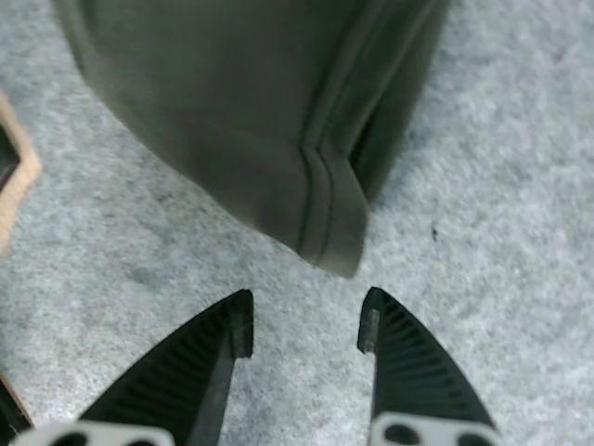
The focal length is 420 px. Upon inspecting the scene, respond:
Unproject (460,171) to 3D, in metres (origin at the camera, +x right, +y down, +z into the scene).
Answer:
(0.058, -0.016, 0.144)

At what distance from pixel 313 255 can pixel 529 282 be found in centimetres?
8.0

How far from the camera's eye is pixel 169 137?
132mm

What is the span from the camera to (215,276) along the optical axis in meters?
0.15

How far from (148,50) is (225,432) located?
0.467 ft

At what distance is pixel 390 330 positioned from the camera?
0.346 ft

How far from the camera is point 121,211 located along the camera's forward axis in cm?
14.3

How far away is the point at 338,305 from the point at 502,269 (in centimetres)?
6.1

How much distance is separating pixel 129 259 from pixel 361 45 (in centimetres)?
10.5

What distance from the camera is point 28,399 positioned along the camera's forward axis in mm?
162

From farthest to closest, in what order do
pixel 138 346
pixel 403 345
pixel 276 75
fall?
pixel 138 346, pixel 276 75, pixel 403 345

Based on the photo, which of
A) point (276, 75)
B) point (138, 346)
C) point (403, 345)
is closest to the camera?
point (403, 345)

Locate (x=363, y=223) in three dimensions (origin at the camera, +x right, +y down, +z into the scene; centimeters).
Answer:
(2.5, 0.2, 14.7)

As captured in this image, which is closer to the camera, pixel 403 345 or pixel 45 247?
pixel 403 345

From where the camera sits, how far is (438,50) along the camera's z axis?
0.13 m

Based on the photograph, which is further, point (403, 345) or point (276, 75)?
point (276, 75)

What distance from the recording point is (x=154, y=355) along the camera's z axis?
9.5cm

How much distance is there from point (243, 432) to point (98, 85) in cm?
13.9

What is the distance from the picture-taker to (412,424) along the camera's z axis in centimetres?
7.3

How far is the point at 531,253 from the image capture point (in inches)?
6.01

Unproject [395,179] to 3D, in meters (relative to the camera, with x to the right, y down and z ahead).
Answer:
(0.036, -0.013, 0.144)

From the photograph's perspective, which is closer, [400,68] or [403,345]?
[403,345]

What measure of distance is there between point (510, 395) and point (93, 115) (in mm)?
185
